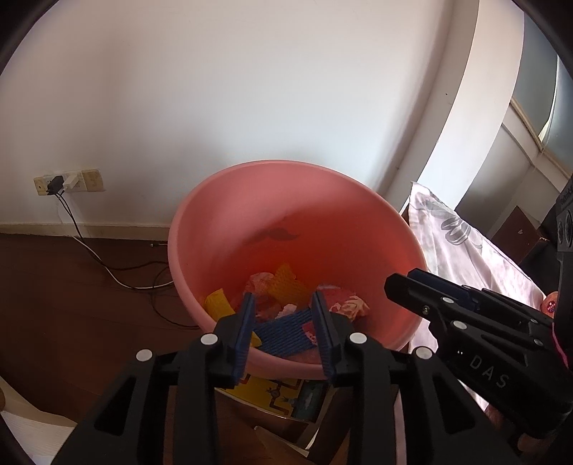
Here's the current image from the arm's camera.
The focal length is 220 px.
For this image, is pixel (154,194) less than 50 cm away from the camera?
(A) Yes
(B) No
(B) No
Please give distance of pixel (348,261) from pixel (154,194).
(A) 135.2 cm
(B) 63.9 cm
(B) 63.9 cm
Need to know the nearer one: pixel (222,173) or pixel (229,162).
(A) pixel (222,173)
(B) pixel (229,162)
(A) pixel (222,173)
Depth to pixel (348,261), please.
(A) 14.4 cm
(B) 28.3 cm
(B) 28.3 cm
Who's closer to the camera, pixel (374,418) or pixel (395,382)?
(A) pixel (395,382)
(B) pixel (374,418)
(B) pixel (374,418)
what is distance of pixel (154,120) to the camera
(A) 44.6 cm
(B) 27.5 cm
(A) 44.6 cm
